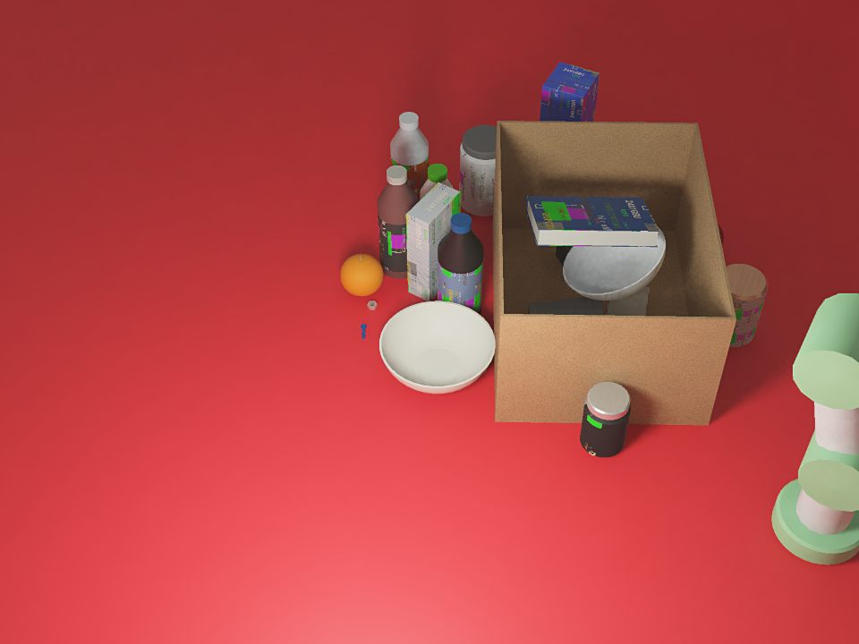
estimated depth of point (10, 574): 1.56 meters
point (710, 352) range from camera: 1.60 meters
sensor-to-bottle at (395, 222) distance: 1.82 meters
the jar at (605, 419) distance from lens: 1.61 meters
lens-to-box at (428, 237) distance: 1.77 meters
